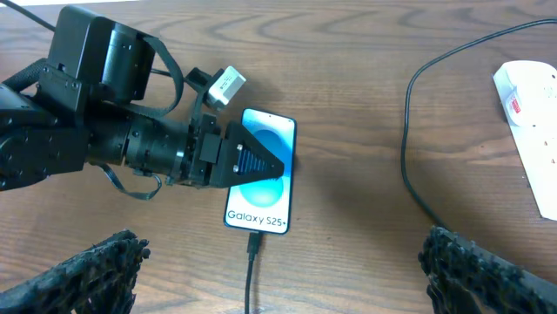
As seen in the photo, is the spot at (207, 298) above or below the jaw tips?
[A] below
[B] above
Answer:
[A]
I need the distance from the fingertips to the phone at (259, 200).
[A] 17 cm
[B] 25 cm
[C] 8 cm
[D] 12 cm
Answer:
[B]
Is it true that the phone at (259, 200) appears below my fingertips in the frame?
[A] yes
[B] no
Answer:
[B]
